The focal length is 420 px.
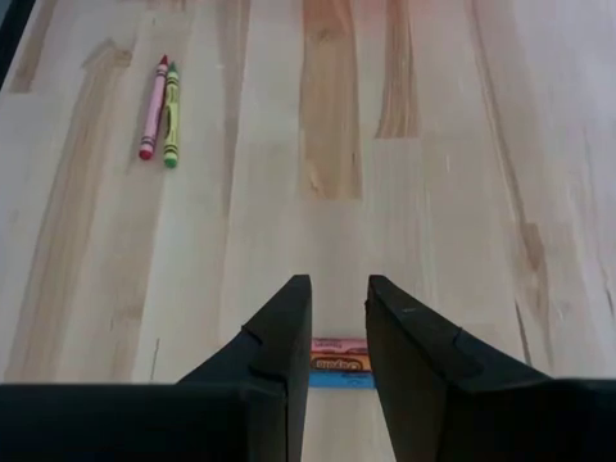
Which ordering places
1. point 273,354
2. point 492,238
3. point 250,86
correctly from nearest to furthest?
point 273,354 < point 492,238 < point 250,86

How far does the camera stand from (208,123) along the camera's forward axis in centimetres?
30.0

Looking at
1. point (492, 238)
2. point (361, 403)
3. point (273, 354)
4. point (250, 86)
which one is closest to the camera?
point (273, 354)

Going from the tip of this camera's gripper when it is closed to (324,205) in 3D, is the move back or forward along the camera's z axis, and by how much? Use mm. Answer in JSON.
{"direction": "forward", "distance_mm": 164}

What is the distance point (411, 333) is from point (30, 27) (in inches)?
16.20

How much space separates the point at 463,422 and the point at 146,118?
0.966 ft

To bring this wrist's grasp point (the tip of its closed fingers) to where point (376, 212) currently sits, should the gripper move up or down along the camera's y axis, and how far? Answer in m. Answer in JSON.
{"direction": "up", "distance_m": 0.030}

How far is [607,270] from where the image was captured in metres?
0.252

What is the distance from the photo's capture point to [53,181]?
0.284m

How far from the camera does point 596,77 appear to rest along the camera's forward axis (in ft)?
1.017

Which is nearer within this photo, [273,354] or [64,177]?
[273,354]

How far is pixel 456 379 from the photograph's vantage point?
0.060 m

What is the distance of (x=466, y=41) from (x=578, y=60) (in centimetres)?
8.5

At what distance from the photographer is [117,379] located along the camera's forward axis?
0.233m

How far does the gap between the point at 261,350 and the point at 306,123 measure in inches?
9.90

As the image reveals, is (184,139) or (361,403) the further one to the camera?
(184,139)

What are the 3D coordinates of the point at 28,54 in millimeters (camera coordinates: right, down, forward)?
(-224, -142, 330)

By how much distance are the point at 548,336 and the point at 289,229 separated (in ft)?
0.539

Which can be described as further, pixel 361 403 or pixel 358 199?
pixel 358 199

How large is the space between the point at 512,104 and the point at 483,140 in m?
0.041

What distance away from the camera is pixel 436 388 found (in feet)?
0.215

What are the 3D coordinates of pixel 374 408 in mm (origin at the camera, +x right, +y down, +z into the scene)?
(36, 96, 225)

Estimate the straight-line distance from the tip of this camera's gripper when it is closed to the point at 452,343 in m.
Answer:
0.042

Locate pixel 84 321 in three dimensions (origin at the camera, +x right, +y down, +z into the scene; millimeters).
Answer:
(-133, 54, 246)

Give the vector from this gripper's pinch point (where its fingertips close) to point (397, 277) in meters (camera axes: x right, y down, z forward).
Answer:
(0.044, 0.011, 0.144)

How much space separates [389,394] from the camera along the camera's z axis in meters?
0.087

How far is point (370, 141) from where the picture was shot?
0.292m
